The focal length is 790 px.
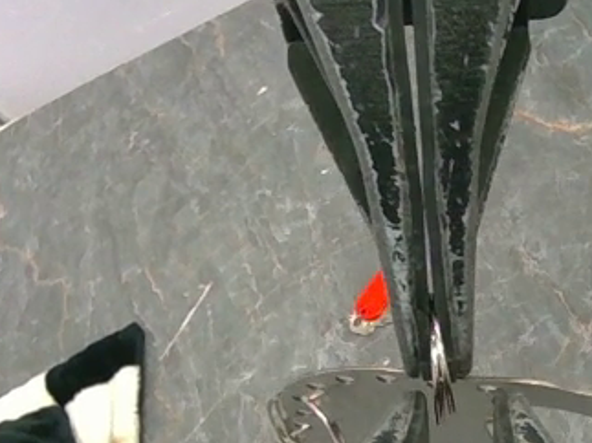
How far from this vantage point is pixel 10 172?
91.2cm

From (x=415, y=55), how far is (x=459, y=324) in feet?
0.146

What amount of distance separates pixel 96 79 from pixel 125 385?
0.431 m

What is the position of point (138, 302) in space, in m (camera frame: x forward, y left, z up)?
(0.668, 0.121, -0.067)

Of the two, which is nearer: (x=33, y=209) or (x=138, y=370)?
(x=138, y=370)

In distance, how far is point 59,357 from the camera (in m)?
0.685

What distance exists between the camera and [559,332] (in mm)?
435

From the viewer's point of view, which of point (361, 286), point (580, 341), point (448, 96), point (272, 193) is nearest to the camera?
point (448, 96)

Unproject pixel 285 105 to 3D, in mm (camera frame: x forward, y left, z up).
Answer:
(712, 6, 98)

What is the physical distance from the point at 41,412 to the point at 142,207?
0.206 meters

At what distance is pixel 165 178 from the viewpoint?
747 millimetres

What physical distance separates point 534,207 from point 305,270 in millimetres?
174

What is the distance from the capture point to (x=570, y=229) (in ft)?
1.544

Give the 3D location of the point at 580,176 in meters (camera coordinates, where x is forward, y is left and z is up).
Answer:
(0.488, -0.180, 0.030)

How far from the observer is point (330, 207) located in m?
0.604

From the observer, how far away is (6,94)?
1005 millimetres

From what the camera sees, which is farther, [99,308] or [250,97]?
[250,97]

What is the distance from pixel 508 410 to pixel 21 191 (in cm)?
81.2

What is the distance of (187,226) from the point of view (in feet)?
2.265

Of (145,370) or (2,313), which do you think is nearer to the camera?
(145,370)

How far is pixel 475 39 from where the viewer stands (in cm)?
11.9

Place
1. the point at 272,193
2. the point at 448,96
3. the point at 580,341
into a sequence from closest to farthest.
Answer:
the point at 448,96
the point at 580,341
the point at 272,193

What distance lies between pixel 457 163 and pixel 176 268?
1.822 feet
